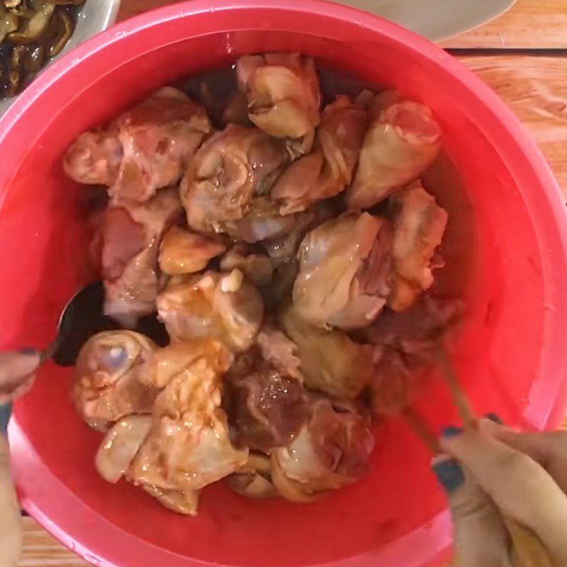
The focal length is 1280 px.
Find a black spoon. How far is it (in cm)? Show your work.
Pixel: (91, 324)
Opposite edges: (42, 352), (154, 315)
Span in the image = sqrt((154 - 42)^2 + (352 - 315)^2) = 118 px
Actual span ≈ 6.7 cm
Distance from the camera = focal length * actual span / span in the image = 1280 * 6.7 / 118 = 72.7 cm
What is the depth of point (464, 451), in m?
0.59
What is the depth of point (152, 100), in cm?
69.9
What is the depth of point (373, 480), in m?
0.72
